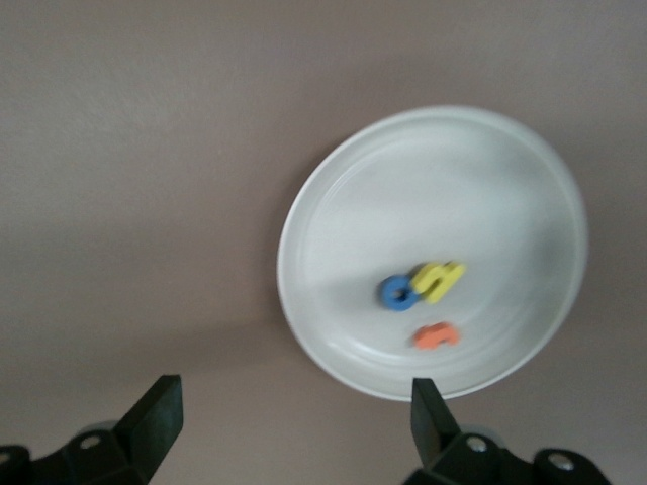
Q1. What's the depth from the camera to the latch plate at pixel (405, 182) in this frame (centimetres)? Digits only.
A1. No latch plate in view.

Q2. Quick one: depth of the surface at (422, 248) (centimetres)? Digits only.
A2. 27.1

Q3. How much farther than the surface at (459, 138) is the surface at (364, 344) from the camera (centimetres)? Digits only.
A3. 4.1

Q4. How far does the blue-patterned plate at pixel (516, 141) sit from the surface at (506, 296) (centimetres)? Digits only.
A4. Not visible.

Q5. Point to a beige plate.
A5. (455, 182)

